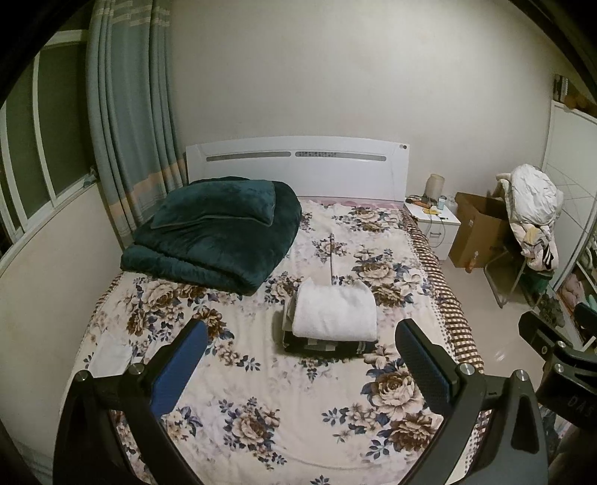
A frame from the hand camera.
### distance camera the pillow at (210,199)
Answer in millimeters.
Depth: 1117 mm.

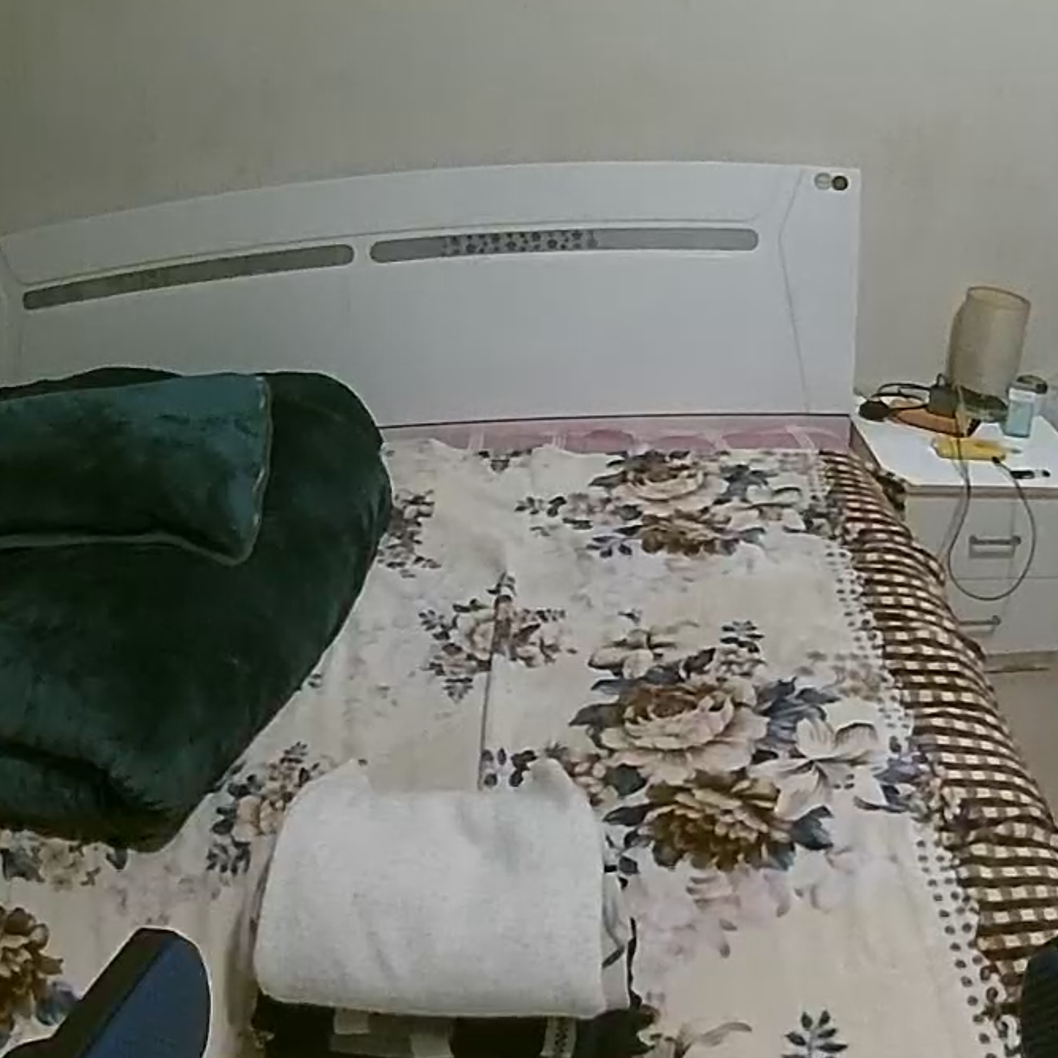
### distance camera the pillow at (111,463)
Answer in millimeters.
Depth: 1131 mm.

